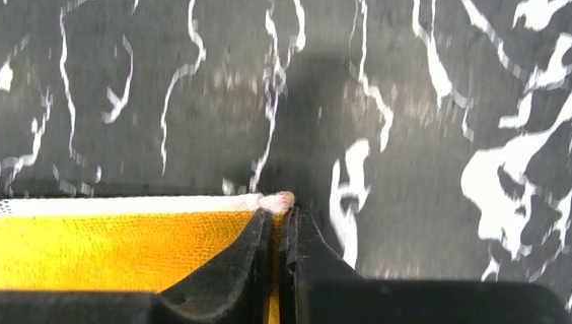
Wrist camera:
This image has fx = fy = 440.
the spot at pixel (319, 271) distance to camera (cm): 8.8
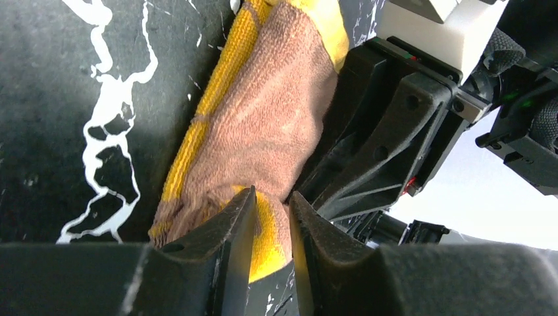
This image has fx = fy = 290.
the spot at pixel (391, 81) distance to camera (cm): 16.1
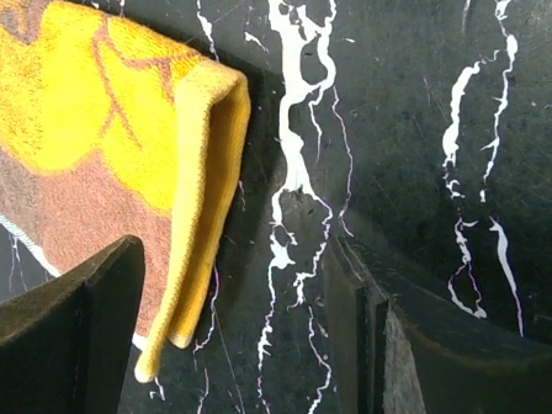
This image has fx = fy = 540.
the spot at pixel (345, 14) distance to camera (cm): 15.3
